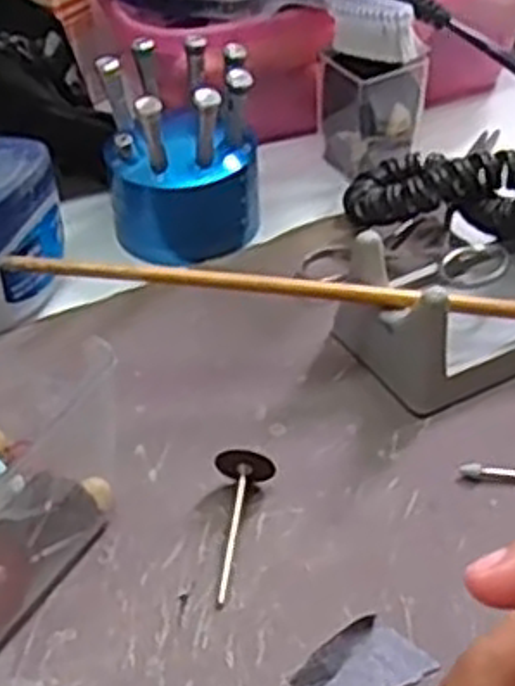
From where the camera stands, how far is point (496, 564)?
0.663 feet

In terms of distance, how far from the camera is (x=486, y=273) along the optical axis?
1.232ft

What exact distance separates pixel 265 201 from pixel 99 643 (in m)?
0.221

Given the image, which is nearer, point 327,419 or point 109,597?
point 109,597

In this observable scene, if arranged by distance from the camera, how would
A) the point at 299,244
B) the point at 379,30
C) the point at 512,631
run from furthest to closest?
the point at 299,244 > the point at 379,30 > the point at 512,631

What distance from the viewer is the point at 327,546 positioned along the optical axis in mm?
299

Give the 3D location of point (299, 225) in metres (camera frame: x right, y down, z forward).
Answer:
(0.017, -0.047, 0.419)

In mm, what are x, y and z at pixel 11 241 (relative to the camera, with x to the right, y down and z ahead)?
(-86, -35, 357)

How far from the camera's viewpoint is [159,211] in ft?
1.311

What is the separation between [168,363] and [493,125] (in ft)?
0.666

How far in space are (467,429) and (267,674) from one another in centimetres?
10.8

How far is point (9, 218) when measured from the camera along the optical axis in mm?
351

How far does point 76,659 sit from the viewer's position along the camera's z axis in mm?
271

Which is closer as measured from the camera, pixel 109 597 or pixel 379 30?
pixel 109 597

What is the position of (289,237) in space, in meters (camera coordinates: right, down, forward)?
(0.012, -0.042, 0.415)

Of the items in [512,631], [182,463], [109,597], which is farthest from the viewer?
[182,463]

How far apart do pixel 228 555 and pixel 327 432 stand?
5.9cm

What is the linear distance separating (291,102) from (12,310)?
0.170 metres

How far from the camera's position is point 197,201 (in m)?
0.400

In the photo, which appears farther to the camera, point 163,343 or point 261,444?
point 163,343

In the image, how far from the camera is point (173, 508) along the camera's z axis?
1.018 ft

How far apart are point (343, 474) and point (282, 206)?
5.85 inches

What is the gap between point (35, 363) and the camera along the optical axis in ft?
1.168
